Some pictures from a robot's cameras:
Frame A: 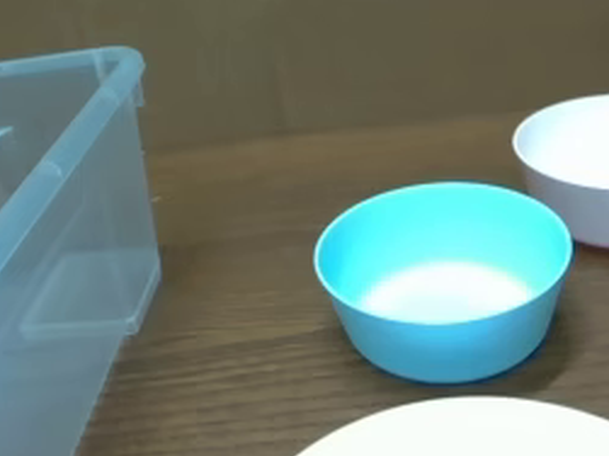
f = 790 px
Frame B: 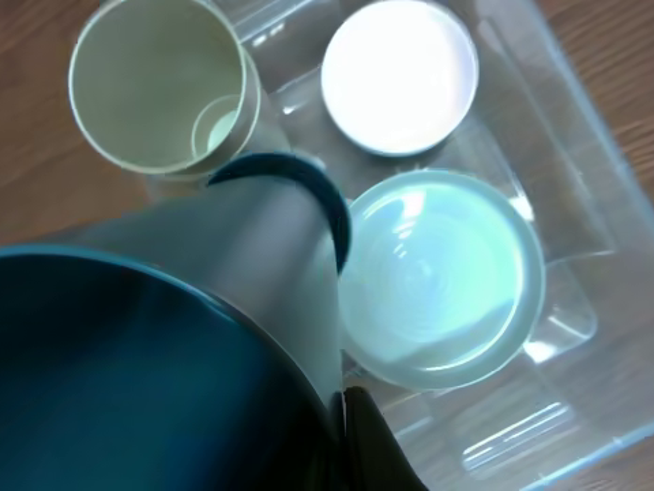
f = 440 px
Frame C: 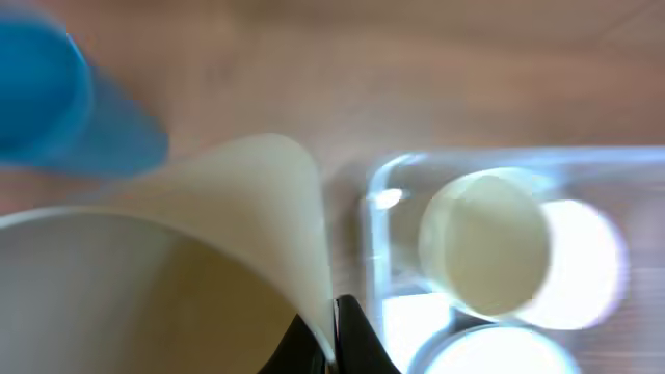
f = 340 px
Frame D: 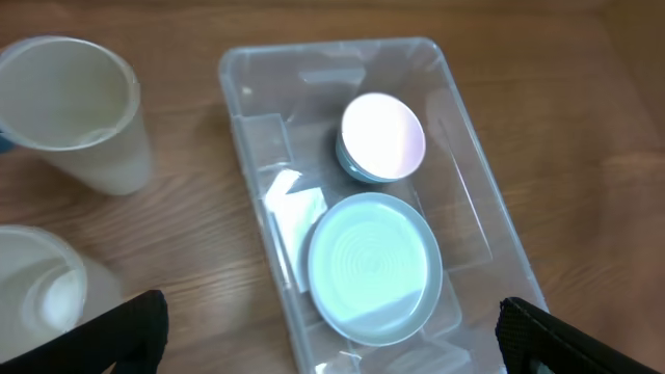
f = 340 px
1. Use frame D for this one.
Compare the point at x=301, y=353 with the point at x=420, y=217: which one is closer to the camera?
The point at x=301, y=353 is closer.
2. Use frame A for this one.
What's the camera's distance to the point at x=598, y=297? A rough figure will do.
It's about 40 centimeters away.
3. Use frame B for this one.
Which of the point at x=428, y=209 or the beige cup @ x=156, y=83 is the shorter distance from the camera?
The beige cup @ x=156, y=83, by the look of it.
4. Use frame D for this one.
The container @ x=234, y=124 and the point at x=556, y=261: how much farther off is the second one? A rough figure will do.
The point at x=556, y=261 sits 26 centimeters further back.
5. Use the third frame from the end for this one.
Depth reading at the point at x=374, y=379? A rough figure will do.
About 42 centimeters.
